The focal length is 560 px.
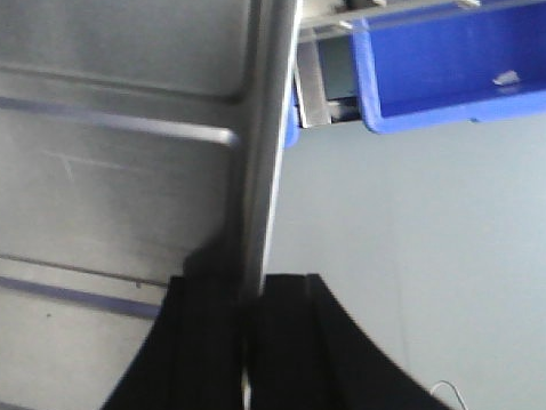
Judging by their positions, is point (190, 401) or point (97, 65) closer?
point (190, 401)

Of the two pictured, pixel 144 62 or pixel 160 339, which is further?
pixel 144 62

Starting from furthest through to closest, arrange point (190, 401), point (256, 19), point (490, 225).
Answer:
1. point (490, 225)
2. point (256, 19)
3. point (190, 401)

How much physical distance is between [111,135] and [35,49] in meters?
0.024

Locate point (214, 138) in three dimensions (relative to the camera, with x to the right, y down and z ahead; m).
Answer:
(-0.013, -0.014, 0.120)

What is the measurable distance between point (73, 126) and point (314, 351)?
71mm

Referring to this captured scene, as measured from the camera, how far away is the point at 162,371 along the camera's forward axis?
3.25 inches

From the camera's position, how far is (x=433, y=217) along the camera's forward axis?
0.925m

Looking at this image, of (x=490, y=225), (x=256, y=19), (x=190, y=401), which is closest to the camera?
(x=190, y=401)

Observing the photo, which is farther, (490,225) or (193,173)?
(490,225)

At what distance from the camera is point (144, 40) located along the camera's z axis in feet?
0.370

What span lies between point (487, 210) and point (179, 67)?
89.0cm

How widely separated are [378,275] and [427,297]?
8.3cm

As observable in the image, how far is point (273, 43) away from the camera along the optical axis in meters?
0.111

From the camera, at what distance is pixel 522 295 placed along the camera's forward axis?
3.099 feet

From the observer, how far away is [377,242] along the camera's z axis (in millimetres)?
941

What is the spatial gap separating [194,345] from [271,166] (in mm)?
40

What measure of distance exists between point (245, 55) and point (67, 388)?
0.096 metres

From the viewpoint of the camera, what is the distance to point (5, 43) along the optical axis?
0.115 meters

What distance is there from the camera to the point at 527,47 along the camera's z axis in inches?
32.32

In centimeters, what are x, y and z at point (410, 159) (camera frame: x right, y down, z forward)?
(21.7, -7.3, 90.4)

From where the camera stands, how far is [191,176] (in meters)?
0.121

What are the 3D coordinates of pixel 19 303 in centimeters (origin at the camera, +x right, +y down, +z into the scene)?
(-6.2, 2.4, 13.8)
